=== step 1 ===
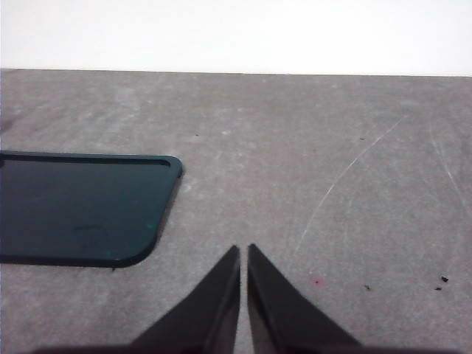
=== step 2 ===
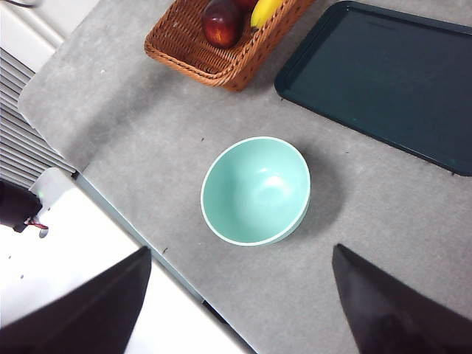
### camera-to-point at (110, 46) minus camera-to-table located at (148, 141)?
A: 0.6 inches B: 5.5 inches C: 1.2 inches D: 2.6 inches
B

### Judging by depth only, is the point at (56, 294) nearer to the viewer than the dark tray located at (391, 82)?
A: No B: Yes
A

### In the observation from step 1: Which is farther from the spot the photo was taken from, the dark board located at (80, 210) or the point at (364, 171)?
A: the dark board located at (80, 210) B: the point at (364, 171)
B

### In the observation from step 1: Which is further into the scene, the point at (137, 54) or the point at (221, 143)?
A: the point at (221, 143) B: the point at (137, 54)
B

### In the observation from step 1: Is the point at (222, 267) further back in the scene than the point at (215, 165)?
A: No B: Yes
A

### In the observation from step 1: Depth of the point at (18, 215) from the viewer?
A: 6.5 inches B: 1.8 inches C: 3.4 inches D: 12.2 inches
D

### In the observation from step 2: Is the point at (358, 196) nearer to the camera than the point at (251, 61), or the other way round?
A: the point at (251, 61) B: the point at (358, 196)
B

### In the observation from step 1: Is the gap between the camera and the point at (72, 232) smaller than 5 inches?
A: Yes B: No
B

